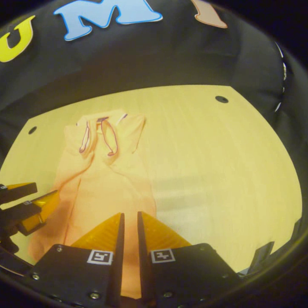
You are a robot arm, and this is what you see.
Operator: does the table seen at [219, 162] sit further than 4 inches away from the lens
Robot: Yep
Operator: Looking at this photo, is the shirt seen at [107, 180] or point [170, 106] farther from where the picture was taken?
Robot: Point [170, 106]
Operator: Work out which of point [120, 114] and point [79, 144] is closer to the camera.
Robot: Point [79, 144]
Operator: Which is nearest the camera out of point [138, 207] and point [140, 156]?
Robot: Point [138, 207]
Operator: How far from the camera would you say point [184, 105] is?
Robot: 17 inches
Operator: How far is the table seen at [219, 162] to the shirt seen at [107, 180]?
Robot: 9 inches
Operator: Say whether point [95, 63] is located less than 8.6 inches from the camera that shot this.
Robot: Nope
